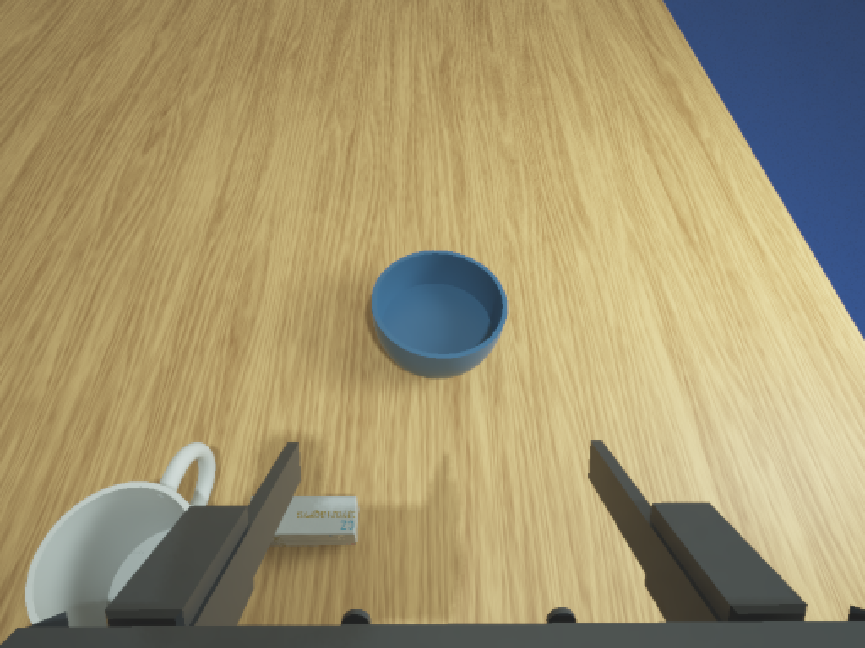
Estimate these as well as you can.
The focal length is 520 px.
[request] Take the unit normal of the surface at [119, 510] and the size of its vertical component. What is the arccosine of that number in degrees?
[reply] 90 degrees.
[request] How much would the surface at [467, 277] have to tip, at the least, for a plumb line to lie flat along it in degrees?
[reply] 7 degrees.
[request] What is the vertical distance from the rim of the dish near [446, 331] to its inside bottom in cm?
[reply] 3.5 centimeters.
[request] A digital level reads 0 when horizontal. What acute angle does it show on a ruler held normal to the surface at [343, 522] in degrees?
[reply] 90 degrees.
